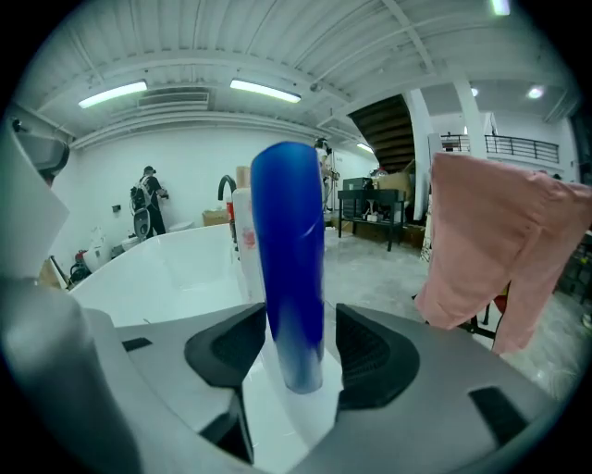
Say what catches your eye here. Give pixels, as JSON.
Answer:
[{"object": "blue bottle", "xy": [289, 269]}]

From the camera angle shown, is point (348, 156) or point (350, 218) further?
point (348, 156)

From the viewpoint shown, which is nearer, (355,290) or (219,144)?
(355,290)

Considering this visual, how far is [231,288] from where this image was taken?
3.378 feet

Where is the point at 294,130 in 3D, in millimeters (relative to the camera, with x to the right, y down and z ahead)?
(-96, -2765, 3255)

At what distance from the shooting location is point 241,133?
2.756 m

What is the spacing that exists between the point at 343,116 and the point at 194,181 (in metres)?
3.620

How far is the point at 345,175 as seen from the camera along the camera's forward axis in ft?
15.178

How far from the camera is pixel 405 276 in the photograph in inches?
46.69

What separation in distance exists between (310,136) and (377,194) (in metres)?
2.977

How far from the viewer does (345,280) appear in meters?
1.255

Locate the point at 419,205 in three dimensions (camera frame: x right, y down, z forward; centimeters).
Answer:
(200.9, -48.0, 186.3)

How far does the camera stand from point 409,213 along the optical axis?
210.3cm

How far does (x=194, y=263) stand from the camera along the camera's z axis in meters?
1.023

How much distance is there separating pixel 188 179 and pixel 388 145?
480.6 cm

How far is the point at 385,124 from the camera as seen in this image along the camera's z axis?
7.950ft

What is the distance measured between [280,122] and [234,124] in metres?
1.060
